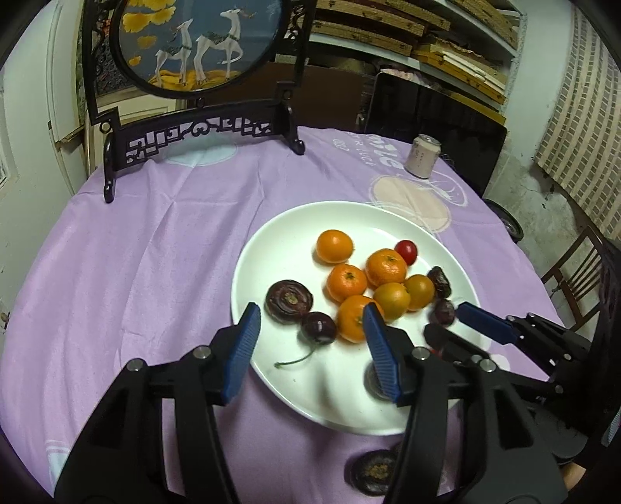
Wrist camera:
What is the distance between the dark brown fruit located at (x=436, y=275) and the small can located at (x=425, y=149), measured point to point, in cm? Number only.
33.3
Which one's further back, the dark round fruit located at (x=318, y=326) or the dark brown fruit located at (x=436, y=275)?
dark brown fruit
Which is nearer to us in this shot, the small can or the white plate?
white plate
